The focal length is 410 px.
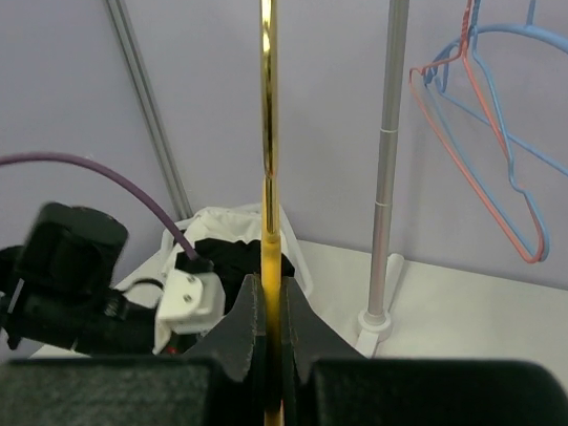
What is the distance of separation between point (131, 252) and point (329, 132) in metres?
0.56

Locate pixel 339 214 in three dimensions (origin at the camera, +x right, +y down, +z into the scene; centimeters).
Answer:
(11.7, 0.4, 87.4)

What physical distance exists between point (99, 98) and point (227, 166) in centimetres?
30.6

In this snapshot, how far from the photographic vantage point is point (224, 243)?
744 mm

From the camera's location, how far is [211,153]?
3.176 ft

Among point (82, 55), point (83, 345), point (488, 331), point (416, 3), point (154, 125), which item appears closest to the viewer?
point (83, 345)

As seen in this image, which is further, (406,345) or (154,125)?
(154,125)

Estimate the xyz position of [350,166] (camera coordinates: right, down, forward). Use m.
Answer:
(0.127, -0.090, 0.800)

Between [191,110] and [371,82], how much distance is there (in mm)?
420

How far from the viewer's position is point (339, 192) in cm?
84.4

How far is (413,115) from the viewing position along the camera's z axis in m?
0.69

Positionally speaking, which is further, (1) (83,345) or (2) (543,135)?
(2) (543,135)

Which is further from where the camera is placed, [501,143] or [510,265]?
[510,265]

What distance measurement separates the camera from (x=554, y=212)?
65.6cm

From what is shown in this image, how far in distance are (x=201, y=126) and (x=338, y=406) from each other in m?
0.95

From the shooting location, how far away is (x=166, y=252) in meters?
0.83

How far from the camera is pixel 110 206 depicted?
93.6 centimetres

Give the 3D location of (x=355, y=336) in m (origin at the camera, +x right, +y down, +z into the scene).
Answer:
(0.122, 0.211, 0.693)

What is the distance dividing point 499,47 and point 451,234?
32.9 cm

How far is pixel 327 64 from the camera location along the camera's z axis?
715mm

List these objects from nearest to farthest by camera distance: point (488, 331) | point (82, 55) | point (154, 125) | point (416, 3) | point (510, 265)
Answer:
point (416, 3) → point (488, 331) → point (510, 265) → point (82, 55) → point (154, 125)

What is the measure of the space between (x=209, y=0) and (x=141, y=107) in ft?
1.04

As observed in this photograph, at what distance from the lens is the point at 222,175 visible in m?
0.99
